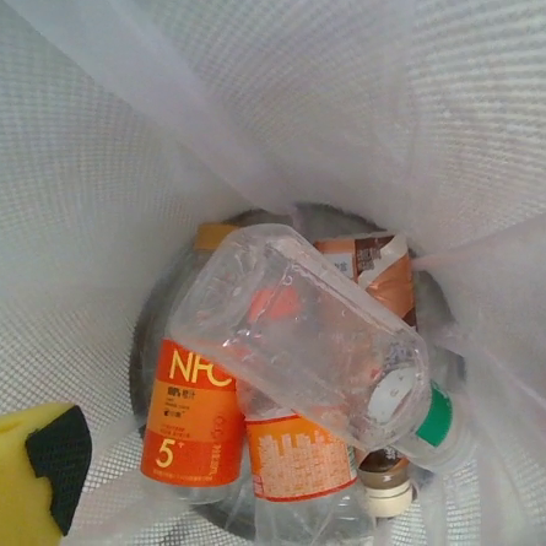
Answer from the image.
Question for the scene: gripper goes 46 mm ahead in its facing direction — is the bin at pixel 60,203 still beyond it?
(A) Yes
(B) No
A

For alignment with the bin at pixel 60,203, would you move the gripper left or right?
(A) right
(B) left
B

